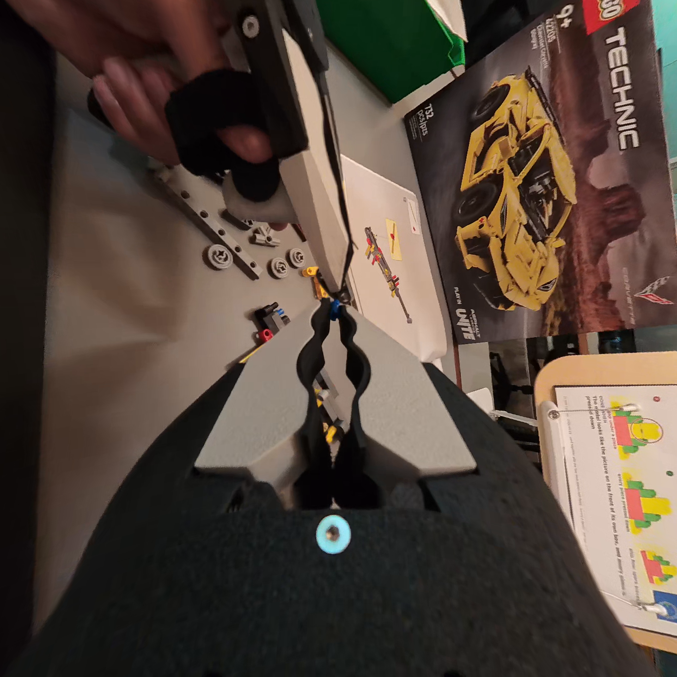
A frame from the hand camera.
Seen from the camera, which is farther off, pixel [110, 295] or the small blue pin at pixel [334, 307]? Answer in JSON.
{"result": "pixel [110, 295]"}
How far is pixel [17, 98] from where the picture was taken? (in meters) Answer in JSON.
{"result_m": 0.137}
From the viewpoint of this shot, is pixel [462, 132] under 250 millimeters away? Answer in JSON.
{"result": false}
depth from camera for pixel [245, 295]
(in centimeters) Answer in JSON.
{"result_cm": 23.1}
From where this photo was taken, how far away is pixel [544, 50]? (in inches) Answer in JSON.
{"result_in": 13.0}
